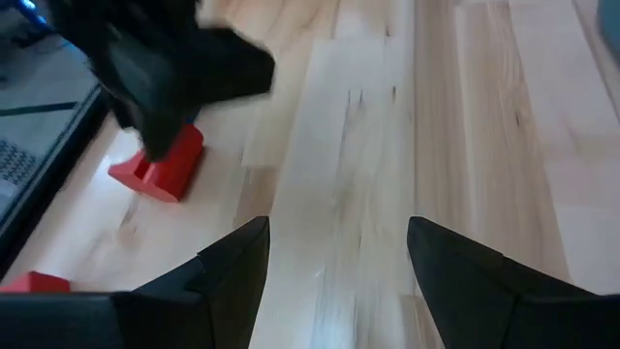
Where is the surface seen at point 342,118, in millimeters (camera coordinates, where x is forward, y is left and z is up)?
(254, -24, 47)

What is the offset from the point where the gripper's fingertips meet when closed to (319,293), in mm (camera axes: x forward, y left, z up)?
(79, 6, -51)

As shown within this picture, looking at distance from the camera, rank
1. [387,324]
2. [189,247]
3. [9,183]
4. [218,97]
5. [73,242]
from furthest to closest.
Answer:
[9,183], [73,242], [189,247], [387,324], [218,97]

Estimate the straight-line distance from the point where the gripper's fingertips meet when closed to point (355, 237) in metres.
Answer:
0.095

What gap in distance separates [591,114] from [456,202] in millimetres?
107

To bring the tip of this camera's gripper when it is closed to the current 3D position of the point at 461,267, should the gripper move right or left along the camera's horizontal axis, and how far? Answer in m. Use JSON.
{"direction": "right", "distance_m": 0.026}

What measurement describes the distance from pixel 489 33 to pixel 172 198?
0.292 meters

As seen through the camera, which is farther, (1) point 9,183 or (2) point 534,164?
(1) point 9,183

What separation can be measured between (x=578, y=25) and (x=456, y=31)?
0.086 metres

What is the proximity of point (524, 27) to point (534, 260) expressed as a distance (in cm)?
19.5

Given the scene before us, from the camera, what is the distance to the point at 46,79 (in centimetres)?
239.7

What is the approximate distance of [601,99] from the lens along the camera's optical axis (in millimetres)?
204

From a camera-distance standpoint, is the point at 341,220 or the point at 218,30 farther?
the point at 341,220

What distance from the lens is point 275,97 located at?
288mm

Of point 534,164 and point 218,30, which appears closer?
point 218,30

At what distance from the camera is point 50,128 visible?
79.16 inches

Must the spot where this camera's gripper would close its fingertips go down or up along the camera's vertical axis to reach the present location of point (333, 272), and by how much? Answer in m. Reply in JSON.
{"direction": "down", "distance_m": 0.040}

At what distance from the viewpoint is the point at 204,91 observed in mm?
113

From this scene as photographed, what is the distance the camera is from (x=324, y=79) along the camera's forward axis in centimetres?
28.3

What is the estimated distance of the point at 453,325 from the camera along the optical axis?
79 mm

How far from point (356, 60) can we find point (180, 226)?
0.677 feet

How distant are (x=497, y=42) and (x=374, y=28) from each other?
0.108 m

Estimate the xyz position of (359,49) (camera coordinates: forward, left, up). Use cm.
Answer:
(29.1, -4.4, 11.9)

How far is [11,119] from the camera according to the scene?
221.3cm

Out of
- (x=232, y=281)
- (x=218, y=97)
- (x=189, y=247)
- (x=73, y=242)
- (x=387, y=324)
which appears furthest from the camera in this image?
(x=73, y=242)

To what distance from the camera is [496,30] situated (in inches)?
10.21

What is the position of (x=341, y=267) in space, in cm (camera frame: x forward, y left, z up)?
(19.3, -1.8, -5.5)
